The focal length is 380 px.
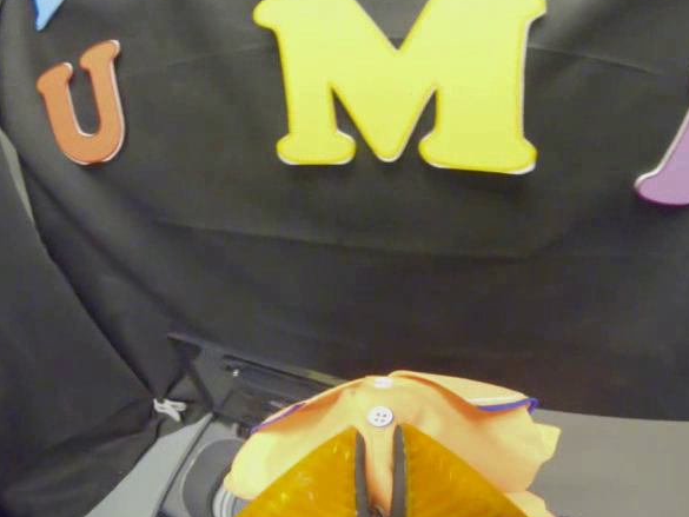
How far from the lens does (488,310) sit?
0.638m

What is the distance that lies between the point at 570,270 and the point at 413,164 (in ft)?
1.045

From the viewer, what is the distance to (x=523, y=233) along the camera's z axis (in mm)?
522

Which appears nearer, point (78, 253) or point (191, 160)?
point (191, 160)

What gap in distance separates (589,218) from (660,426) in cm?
44.2

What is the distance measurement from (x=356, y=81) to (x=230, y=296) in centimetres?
59.0

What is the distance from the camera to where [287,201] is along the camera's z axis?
61.2 cm

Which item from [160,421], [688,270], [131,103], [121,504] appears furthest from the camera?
[160,421]

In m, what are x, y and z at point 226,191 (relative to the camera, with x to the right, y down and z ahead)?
(-0.208, -0.135, 0.635)

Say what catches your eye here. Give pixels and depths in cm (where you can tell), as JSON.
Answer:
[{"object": "dark panel", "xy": [245, 373], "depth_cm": 40.4}, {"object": "orange garment", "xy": [434, 426]}, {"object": "plain grey tabletop", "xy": [657, 511]}, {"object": "washing machine", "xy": [210, 462], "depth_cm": 48.3}, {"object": "white button", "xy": [381, 416], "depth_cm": 12.8}]

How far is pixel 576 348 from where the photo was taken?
624 mm

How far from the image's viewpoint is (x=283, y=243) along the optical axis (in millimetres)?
676

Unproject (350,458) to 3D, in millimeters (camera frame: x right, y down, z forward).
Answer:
(0, 74, 107)

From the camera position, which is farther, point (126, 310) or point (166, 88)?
point (126, 310)

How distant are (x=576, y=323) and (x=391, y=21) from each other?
639 mm

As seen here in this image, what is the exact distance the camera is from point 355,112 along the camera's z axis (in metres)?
0.473

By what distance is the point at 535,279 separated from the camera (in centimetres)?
56.8

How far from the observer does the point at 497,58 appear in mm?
372
